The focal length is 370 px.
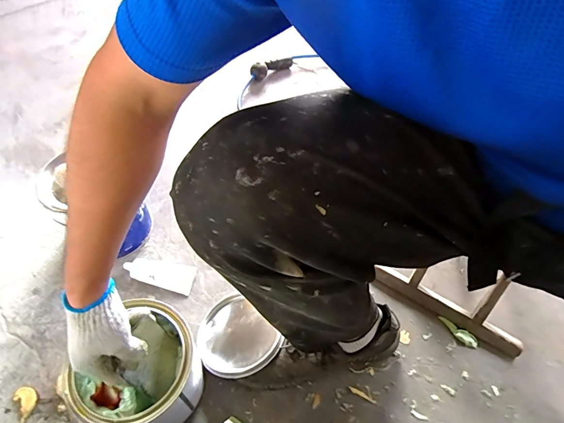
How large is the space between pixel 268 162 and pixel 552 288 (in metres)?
0.325

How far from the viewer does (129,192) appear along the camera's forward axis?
35.9 cm

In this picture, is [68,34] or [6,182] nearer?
[6,182]

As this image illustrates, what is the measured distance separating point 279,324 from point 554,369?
20.94 inches

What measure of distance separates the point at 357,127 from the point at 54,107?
952mm

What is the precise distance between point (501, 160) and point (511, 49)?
96mm

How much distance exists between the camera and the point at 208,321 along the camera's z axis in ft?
2.081

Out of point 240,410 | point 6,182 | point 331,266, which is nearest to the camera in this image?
point 331,266

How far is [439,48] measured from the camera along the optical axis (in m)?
0.203

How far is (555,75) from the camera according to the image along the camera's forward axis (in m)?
0.185

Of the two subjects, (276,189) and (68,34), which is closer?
(276,189)

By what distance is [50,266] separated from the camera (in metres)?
0.697

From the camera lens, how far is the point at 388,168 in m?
0.278

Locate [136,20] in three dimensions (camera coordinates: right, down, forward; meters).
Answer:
(-0.104, -0.136, 0.261)

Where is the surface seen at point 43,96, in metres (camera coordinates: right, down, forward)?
(-0.630, -0.304, 0.973)

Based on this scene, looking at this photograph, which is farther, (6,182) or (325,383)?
(6,182)

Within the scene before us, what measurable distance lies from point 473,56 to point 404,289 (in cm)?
55.9

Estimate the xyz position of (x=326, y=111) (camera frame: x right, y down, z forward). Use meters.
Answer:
(0.033, -0.073, 0.267)

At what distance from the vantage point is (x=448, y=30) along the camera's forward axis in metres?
0.195

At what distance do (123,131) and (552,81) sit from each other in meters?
0.307

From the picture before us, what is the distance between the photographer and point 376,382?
599 mm

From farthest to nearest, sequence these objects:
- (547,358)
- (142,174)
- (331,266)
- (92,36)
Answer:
1. (92,36)
2. (547,358)
3. (142,174)
4. (331,266)

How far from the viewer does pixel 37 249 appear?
0.715m
